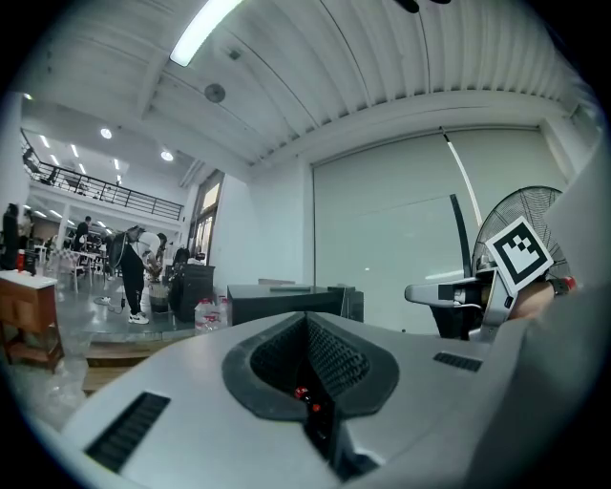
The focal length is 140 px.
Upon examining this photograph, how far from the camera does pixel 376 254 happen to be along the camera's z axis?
1.461m

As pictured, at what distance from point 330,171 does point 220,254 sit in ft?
8.617

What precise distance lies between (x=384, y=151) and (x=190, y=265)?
3263 millimetres

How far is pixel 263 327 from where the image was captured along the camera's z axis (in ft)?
0.277

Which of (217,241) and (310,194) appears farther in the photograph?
(217,241)

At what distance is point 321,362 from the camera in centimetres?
8.0

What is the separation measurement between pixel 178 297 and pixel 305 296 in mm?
2278

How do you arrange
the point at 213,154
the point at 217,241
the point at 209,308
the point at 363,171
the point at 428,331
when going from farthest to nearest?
the point at 217,241 > the point at 213,154 > the point at 363,171 > the point at 209,308 > the point at 428,331

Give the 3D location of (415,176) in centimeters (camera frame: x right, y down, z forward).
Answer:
(127.5, -75.8, 135.2)

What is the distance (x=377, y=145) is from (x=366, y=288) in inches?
73.88

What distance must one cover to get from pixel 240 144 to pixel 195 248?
4.110 metres

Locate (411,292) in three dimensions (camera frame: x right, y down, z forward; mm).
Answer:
(162, 77, 185)

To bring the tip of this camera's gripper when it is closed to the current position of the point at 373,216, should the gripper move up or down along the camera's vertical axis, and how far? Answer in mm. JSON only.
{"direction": "up", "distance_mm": 345}

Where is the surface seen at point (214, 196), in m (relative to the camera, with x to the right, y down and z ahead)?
(-3.011, -1.515, 4.249)

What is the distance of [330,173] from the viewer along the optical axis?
6.535 feet

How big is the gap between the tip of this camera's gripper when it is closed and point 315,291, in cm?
43.9

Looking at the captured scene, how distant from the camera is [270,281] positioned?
181.0 centimetres

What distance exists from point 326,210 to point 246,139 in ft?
5.808

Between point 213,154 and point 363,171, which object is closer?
point 363,171

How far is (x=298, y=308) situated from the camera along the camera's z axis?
45.7 cm

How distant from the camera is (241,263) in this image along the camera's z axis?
2.294 metres

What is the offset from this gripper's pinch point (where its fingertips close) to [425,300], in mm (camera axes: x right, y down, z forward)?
(161, 29, 52)

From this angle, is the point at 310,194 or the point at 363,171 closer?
the point at 363,171

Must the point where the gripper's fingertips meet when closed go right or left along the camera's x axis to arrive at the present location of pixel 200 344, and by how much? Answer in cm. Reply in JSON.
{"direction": "left", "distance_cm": 6.3}

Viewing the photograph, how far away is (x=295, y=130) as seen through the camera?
74.69 inches

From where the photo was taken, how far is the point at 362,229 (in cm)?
159.8

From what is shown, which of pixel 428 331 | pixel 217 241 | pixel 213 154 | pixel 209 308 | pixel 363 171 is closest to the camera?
pixel 428 331
